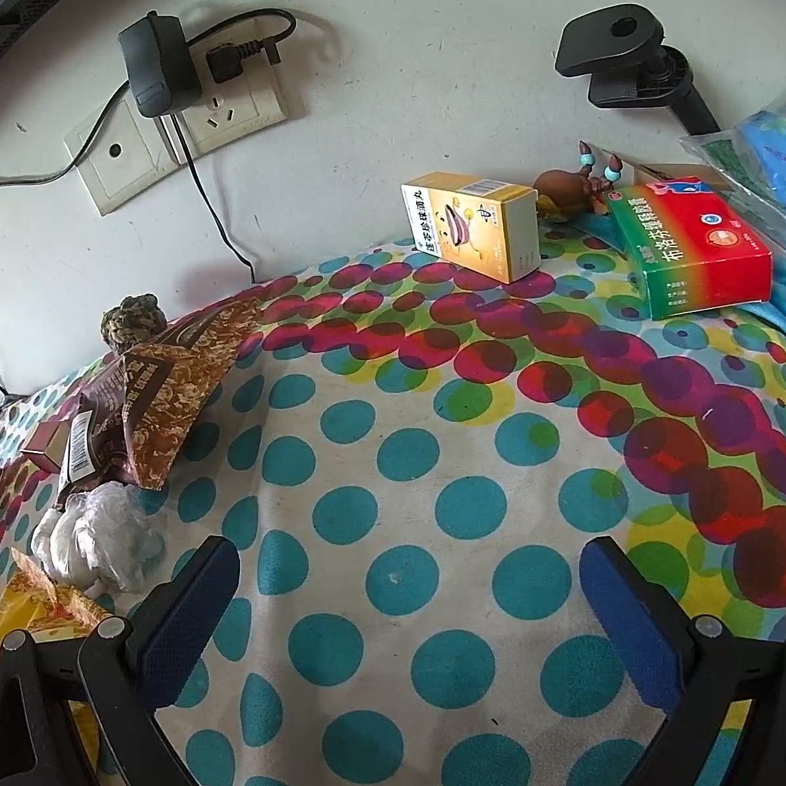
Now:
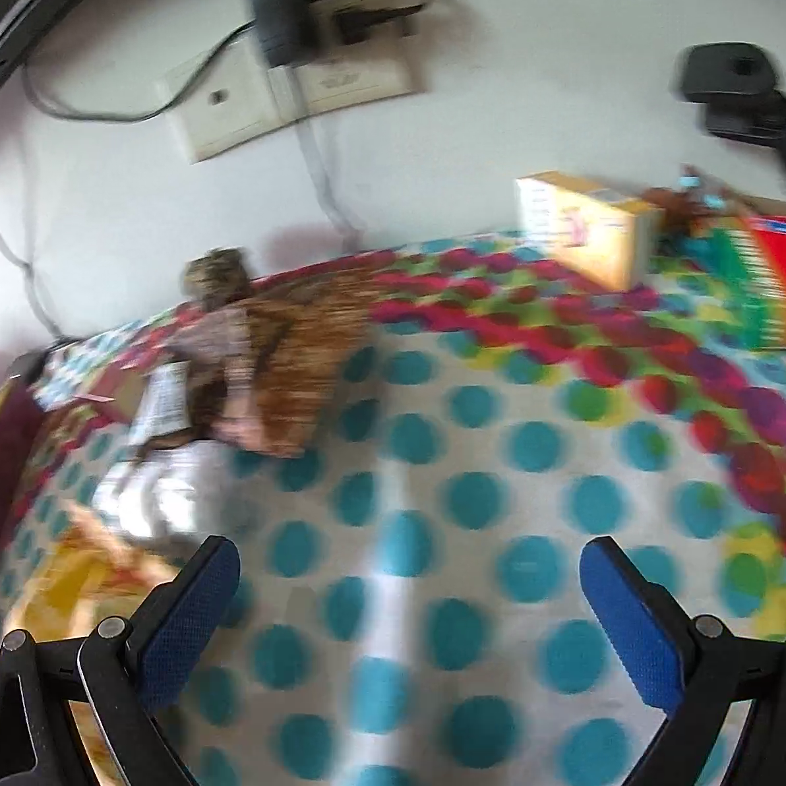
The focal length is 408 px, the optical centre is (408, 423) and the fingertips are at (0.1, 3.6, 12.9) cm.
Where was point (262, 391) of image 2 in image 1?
[142, 431]
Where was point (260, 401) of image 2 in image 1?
[140, 440]
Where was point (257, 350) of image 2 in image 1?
[135, 393]
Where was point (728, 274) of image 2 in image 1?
[629, 245]
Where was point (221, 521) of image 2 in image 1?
[130, 555]
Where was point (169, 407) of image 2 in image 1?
[79, 454]
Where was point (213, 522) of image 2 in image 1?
[120, 557]
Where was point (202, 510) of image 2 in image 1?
[110, 546]
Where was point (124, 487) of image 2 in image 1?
[53, 531]
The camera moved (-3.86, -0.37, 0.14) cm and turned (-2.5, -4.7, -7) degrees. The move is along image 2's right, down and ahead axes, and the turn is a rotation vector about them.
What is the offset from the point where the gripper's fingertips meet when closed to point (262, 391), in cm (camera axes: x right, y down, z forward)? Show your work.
Match in image 1: (142, 431)
Lens distortion: too large to triangulate
Depth ~ 14.1 cm
Right of the camera ~ -5.3 cm
Down from the camera ~ -1.2 cm
From the fingertips = (right, down, depth) - fingertips = (-5.3, -1.2, 14.1) - (0.1, 3.6, 12.9) = (-5.4, -4.8, 1.2) cm
Between the fingers? no
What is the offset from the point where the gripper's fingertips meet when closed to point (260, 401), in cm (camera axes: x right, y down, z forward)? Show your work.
Match in image 1: (140, 440)
Lens distortion: too large to triangulate
Depth ~ 13.9 cm
Right of the camera ~ -5.3 cm
Down from the camera ~ -0.8 cm
From the fingertips = (right, down, depth) - fingertips = (-5.3, -0.8, 13.9) - (0.1, 3.6, 12.9) = (-5.4, -4.4, 1.0) cm
Between the fingers? no
